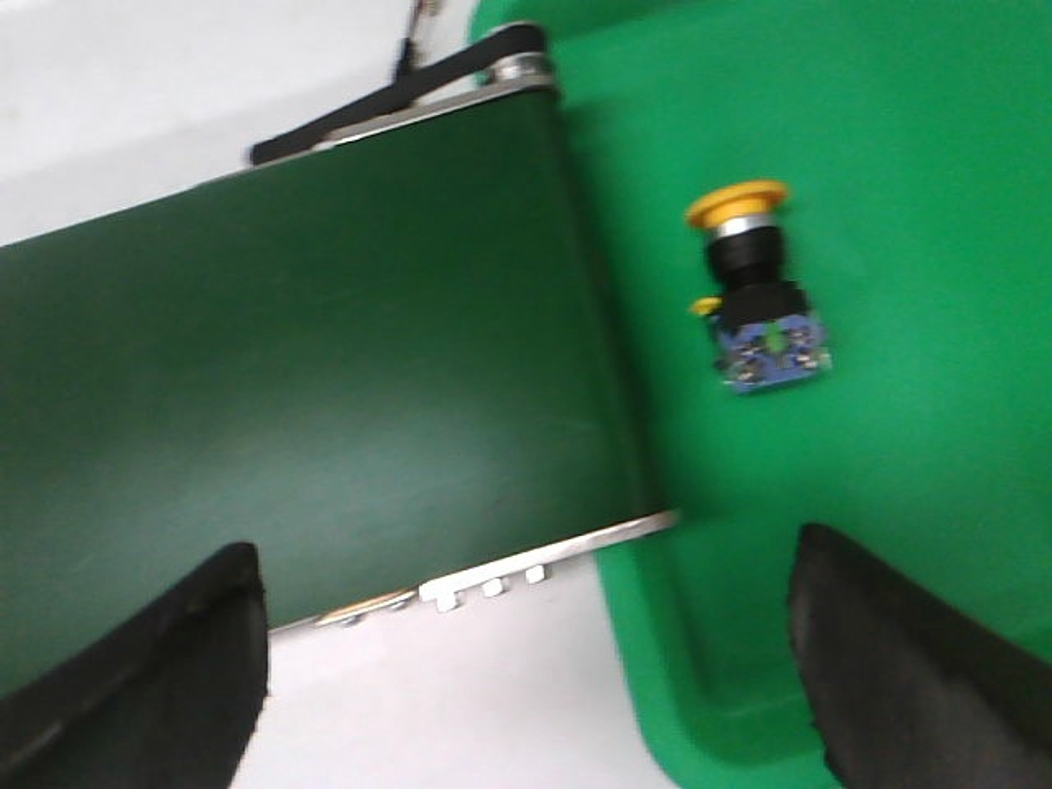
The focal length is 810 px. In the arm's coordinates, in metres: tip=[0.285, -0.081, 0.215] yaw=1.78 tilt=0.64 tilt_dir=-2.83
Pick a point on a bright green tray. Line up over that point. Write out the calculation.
Bright green tray: pixel (921, 165)
Going straight down, the gripper lands at: (578, 600)
Gap right in the picture ~ 0.148 m
Gap up in the picture ~ 0.170 m
Picture right, in the arm's axes = (cos(yaw), sin(yaw)) = (cos(1.78), sin(1.78)) = (-0.208, 0.978)
Picture up, in the arm's axes = (-sin(yaw), cos(yaw)) = (-0.978, -0.208)
Move = gap right * picture right + gap up * picture up = 0.148 * (-0.208, 0.978) + 0.170 * (-0.978, -0.208) = (-0.197, 0.109) m
New position = tip + move = (0.285, -0.081) + (-0.197, 0.109) = (0.088, 0.028) m
Length of the move = sqrt((-0.197)**2 + 0.109**2) = 0.225 m
Lined up already (within 0.02 m)? 0.225 >= 0.02, so no
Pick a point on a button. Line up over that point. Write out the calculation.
Button: pixel (753, 288)
Going straight down, the gripper lands at: (578, 600)
Gap right in the picture ~ 0.069 m
Gap up in the picture ~ 0.109 m
Picture right, in the arm's axes = (cos(yaw), sin(yaw)) = (cos(1.78), sin(1.78)) = (-0.208, 0.978)
Picture up, in the arm's axes = (-sin(yaw), cos(yaw)) = (-0.978, -0.208)
Move = gap right * picture right + gap up * picture up = 0.069 * (-0.208, 0.978) + 0.109 * (-0.978, -0.208) = (-0.121, 0.045) m
New position = tip + move = (0.285, -0.081) + (-0.121, 0.045) = (0.164, -0.036) m
Length of the move = sqrt((-0.121)**2 + 0.045**2) = 0.129 m
Lined up already (within 0.02 m)? 0.129 >= 0.02, so no
